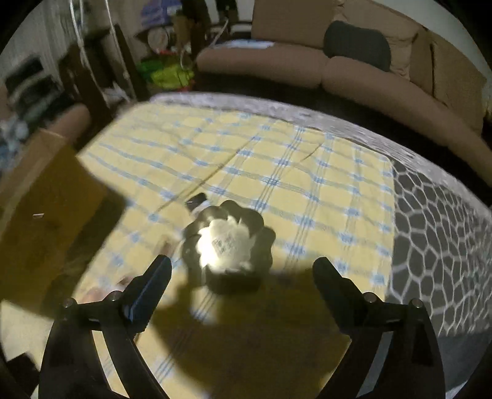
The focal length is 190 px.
To tow the yellow checked cloth at (320, 189) toward the nearer side edge of the picture, do you pull it right?
Yes.
Would nudging the camera leftward bring the yellow checked cloth at (320, 189) closer to the middle of the view?
No.
